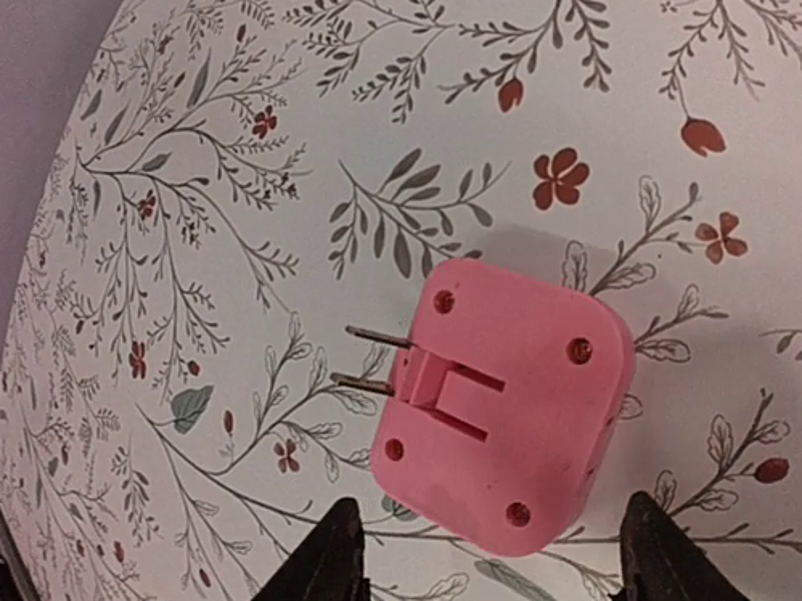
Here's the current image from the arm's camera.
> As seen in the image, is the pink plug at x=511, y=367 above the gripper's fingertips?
yes
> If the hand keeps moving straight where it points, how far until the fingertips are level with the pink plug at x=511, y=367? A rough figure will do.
~4 centimeters
